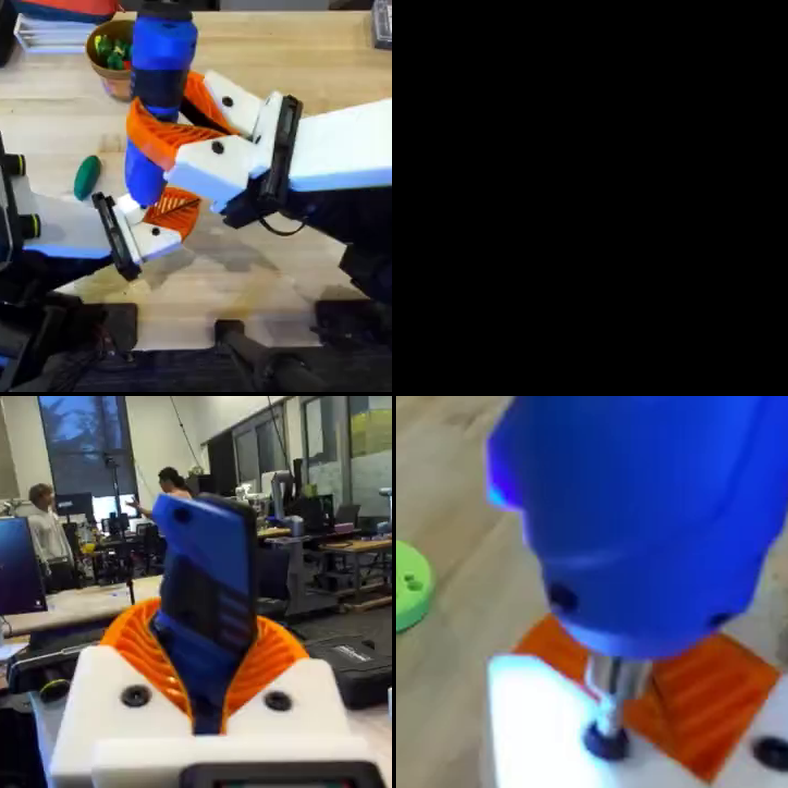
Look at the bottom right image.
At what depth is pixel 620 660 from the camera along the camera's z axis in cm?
12.4

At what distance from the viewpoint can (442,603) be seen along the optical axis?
1.430 feet

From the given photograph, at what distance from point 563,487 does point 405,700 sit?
285 millimetres

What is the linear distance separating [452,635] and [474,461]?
244 millimetres

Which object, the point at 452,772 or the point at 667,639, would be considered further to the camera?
the point at 452,772

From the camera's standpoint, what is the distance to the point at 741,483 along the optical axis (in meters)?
0.105

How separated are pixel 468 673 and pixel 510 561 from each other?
12.5 cm

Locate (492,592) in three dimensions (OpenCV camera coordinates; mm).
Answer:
(-69, 0, 457)

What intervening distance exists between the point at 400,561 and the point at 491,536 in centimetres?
10.0

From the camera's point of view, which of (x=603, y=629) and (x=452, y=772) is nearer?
(x=603, y=629)

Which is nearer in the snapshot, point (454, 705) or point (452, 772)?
point (452, 772)

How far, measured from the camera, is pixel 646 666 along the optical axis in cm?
12.0

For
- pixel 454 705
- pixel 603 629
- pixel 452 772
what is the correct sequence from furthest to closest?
pixel 454 705
pixel 452 772
pixel 603 629

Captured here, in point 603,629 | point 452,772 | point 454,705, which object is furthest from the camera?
point 454,705

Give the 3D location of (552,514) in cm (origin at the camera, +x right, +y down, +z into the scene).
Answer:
(-0.7, -1.3, 11.0)

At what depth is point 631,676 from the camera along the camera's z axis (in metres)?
0.121

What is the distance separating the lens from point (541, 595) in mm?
469

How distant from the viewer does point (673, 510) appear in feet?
0.342

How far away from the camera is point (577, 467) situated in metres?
0.104

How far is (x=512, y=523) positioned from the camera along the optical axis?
1.752ft

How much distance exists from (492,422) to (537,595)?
28.6 centimetres

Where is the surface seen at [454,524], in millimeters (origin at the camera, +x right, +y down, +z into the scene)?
(-108, -53, 513)

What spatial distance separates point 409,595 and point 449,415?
1.076 feet
